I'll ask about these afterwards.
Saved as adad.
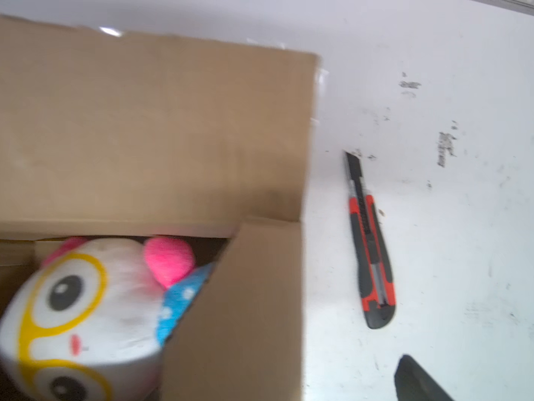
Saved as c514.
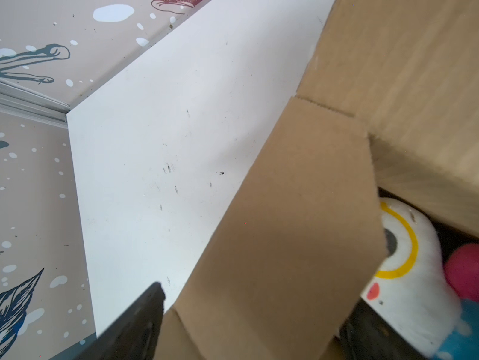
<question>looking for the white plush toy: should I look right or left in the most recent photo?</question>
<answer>right</answer>
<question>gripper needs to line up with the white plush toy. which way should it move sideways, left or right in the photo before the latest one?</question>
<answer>left</answer>
